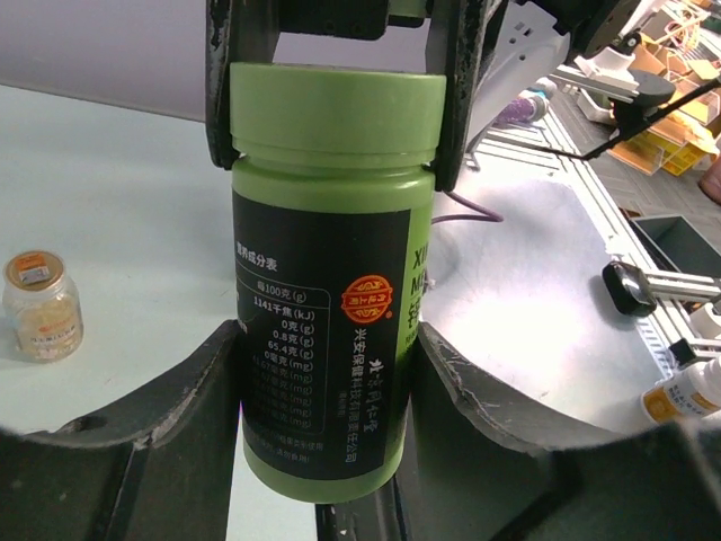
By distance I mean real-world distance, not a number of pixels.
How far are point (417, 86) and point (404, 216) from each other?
2.7 cm

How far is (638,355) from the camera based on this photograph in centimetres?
65.0

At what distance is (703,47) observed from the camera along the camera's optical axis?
3.851 m

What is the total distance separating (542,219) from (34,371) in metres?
0.707

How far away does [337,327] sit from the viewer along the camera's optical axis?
112 millimetres

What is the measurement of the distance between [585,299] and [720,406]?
20.7 cm

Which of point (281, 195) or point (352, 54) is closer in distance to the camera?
point (281, 195)

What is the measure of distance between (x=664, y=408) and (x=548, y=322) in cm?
15.5

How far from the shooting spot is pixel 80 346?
408 millimetres

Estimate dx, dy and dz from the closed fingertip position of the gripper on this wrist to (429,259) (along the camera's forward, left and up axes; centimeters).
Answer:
(48.4, -9.7, 3.3)

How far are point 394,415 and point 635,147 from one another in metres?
3.637

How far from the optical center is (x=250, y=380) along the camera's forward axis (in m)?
0.126

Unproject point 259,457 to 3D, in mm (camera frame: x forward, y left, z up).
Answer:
(132, 28, -51)

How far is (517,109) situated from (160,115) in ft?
2.140

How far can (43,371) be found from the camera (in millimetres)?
384

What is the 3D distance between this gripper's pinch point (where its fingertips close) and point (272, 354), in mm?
34

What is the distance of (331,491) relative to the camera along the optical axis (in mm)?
130

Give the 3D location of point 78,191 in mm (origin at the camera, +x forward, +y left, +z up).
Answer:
(510, 307, 86)

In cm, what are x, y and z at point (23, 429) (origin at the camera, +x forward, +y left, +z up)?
(35.3, 25.7, -12.1)

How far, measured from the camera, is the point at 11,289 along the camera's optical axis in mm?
328

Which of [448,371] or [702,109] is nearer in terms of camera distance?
[448,371]

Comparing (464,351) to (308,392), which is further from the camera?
(464,351)

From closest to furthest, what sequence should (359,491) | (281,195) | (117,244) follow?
(281,195) < (359,491) < (117,244)

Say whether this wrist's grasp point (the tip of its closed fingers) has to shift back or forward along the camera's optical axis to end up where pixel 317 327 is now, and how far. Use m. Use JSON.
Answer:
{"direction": "back", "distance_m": 0.037}

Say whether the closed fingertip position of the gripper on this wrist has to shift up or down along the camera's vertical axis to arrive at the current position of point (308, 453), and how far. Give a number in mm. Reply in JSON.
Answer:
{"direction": "down", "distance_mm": 28}

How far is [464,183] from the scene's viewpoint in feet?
2.549

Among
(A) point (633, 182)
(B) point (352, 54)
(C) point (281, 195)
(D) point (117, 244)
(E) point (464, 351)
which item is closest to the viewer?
(C) point (281, 195)
